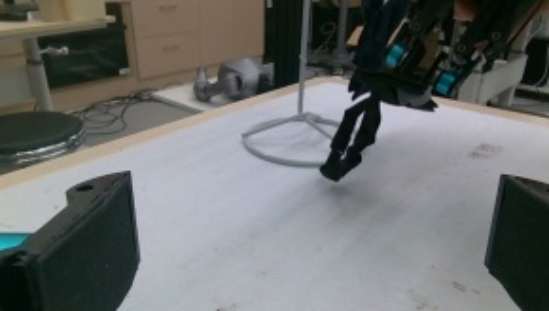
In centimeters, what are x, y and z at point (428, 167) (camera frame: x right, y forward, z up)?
(15.3, 40.7, -1.2)

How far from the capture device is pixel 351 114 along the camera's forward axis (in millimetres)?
344

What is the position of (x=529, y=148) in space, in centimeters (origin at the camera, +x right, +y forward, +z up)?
(28.3, 45.7, 0.7)

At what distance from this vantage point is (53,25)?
4.492ft

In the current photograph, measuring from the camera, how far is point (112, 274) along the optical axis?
0.08 metres

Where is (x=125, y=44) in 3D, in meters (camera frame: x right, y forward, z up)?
(-0.985, 2.743, 0.734)

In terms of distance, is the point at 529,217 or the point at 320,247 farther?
the point at 320,247

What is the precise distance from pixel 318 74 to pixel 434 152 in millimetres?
3048

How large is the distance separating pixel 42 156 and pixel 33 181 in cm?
74.9

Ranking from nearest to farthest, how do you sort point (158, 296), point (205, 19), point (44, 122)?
point (158, 296) → point (44, 122) → point (205, 19)

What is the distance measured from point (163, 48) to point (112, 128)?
2.886 feet

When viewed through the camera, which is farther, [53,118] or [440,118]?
[53,118]

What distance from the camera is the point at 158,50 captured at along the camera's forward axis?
288.0cm

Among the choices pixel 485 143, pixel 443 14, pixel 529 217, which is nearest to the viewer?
pixel 529 217

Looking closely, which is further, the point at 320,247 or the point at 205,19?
the point at 205,19

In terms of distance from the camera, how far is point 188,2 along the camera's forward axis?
2.94 metres

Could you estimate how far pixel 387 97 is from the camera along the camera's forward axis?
13.04 inches

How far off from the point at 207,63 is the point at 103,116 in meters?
1.02

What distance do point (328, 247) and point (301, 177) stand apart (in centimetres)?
10.7

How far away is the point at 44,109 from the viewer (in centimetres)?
181.0

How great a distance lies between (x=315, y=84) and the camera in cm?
71.3

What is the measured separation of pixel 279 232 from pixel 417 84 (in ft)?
0.50

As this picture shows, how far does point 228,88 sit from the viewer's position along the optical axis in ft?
8.29
